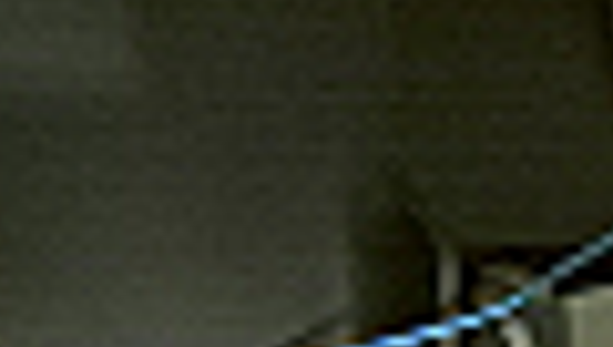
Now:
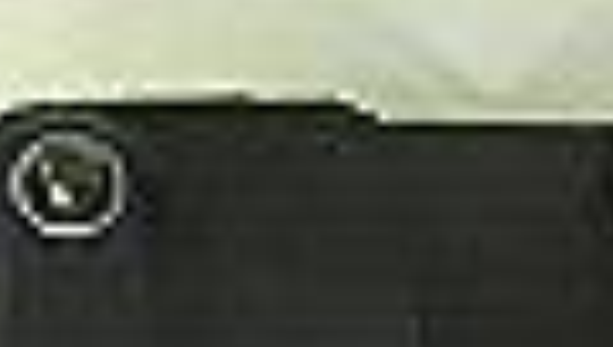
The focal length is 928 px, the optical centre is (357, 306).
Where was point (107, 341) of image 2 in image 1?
[82, 54]
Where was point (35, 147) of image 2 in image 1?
out of view
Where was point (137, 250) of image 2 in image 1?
out of view
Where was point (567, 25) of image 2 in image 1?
out of view
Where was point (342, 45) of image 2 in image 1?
out of view
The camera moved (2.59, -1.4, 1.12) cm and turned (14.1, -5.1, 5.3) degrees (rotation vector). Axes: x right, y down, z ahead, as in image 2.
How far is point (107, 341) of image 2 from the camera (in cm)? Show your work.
Same point in image 1: (82, 54)
Lens distortion: small
With the camera's turn undone = (82, 54) rotated by (-14.1, 5.1, -5.3) degrees = (167, 312)
Parallax in x = 167 − 107 = 60 px
Pixels from centre = 167 − 357 = -190 px
Depth = (focal length × move right − pixels from centre × move ahead) ÷ parallax = (928 × 2.59 − (-190) × 1.12) ÷ 60 = (2403.52 − (-212.8)) ÷ 60 = 2616.32 ÷ 60 = 43.6 cm
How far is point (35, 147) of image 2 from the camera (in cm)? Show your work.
Same point in image 1: out of view, so can't triangulate
Estimated depth ≈ 45.3 cm
